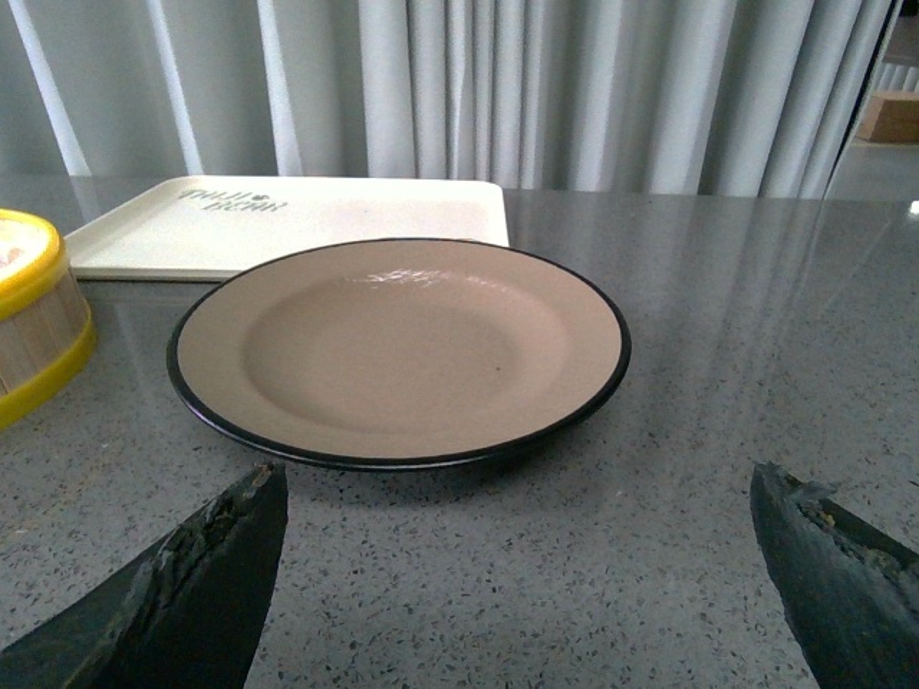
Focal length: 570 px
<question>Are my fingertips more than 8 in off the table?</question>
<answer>nope</answer>
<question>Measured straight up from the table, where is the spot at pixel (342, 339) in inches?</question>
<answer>0.8 in</answer>
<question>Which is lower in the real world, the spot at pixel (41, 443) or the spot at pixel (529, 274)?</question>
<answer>the spot at pixel (41, 443)</answer>
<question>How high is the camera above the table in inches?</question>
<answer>7.2 in</answer>
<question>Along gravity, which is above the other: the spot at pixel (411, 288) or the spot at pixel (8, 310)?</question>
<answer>the spot at pixel (8, 310)</answer>
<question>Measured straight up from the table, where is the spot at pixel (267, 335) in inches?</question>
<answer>1.3 in</answer>
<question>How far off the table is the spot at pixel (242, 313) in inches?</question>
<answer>1.7 in</answer>
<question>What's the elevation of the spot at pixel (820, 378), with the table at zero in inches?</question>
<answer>0.0 in</answer>
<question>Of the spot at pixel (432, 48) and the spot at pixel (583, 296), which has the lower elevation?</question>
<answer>the spot at pixel (583, 296)</answer>
